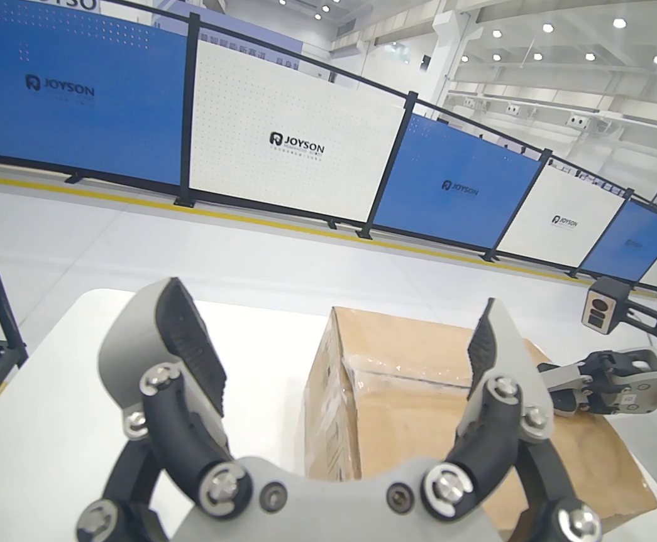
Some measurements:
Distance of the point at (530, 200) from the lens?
9 ft
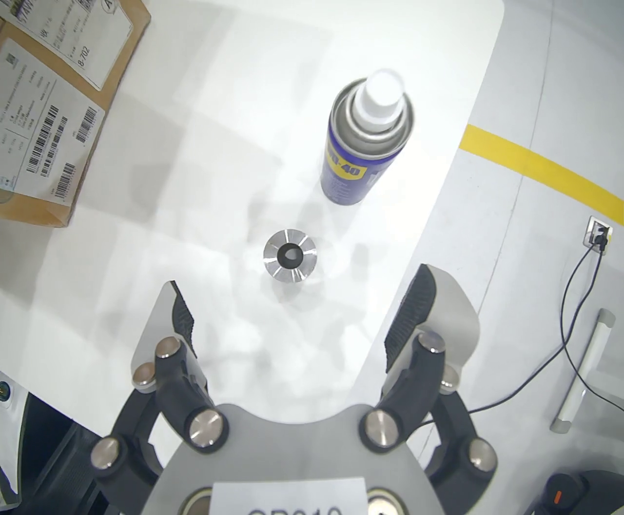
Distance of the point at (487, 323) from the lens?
3 ft
